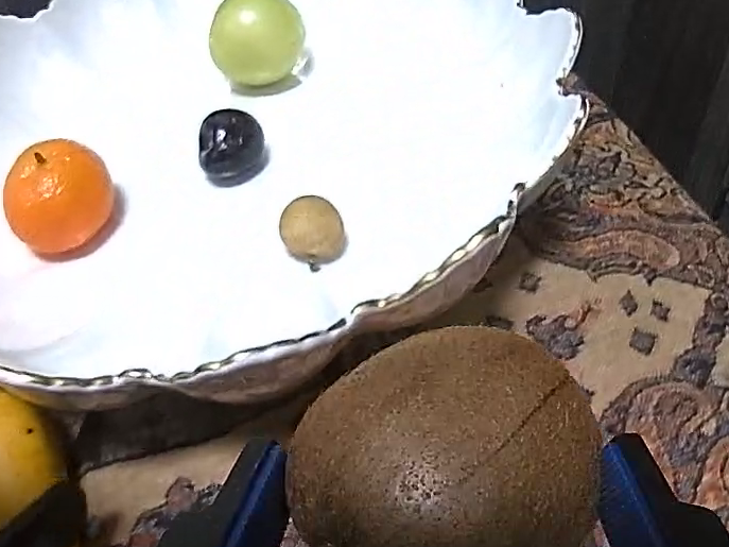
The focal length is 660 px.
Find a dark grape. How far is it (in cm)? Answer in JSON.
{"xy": [230, 139], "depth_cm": 25.2}
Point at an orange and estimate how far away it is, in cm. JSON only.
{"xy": [59, 192], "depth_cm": 21.7}
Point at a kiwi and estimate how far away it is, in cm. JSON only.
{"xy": [443, 475], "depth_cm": 10.1}
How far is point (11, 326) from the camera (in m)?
0.193
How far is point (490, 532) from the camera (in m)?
0.099
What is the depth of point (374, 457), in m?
0.104
